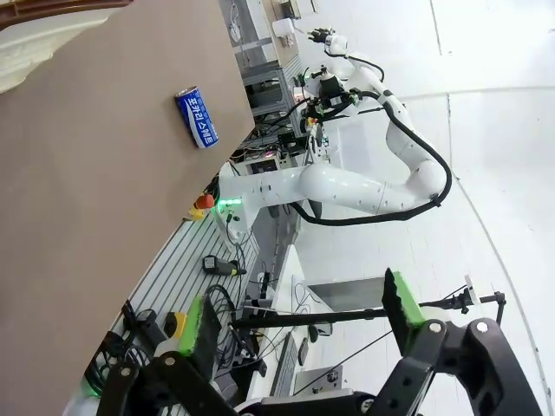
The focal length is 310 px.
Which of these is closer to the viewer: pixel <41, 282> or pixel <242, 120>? pixel <41, 282>
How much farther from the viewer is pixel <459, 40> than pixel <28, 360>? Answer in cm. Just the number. 317.3
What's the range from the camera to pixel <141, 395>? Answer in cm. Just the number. 8.7
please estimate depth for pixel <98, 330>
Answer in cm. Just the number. 36.2
